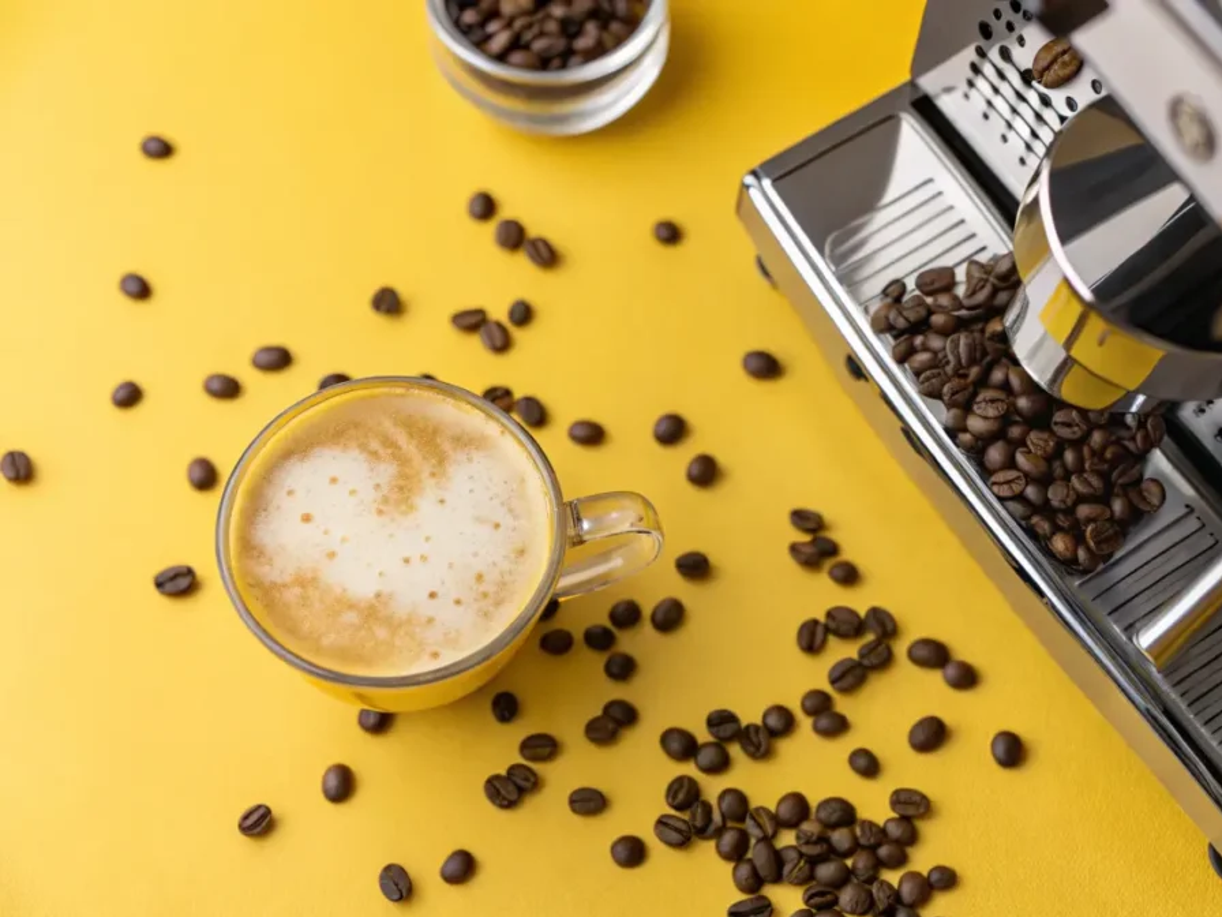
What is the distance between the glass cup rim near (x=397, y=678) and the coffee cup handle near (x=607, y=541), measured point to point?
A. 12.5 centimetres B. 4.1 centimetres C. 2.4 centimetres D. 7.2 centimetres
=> D
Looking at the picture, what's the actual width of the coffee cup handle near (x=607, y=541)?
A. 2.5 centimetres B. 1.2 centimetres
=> A
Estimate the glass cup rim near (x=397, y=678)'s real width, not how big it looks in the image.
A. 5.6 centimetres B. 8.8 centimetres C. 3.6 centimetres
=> B
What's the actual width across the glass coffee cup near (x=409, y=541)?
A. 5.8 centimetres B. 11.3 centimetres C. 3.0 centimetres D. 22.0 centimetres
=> B
